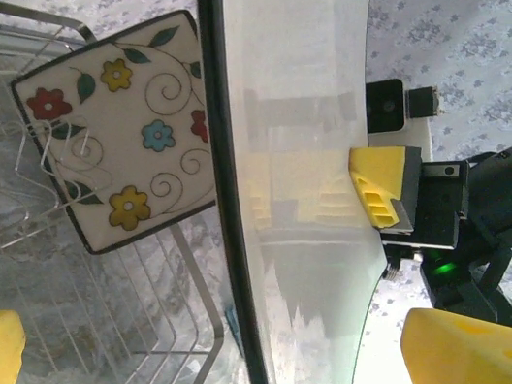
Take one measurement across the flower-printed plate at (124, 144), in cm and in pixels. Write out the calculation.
Real size ≈ 21.3 cm
Edge pixels: (97, 42), (175, 221)
Size in pixels = √((175 - 97)² + (221 - 42)²) = 195 px
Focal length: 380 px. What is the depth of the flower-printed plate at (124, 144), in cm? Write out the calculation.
Distance = focal length × real size / size in pixels = 380 × 21.3 / 195 = 41.5 cm
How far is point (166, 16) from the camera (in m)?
0.41
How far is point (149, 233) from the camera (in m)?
0.42
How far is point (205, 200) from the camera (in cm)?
42.9
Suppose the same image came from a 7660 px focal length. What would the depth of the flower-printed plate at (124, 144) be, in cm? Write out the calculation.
Distance = focal length × real size / size in pixels = 7660 × 21.3 / 195 = 836.7 cm
